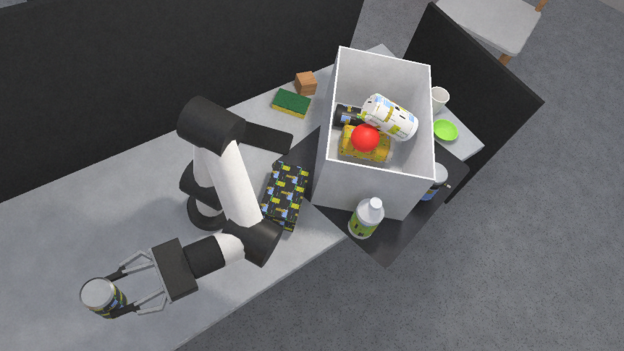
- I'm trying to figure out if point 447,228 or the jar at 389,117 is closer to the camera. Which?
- the jar at 389,117
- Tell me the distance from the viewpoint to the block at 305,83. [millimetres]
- 1278 mm
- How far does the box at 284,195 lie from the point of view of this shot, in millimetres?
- 1056 mm
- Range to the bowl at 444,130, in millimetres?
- 1337 mm
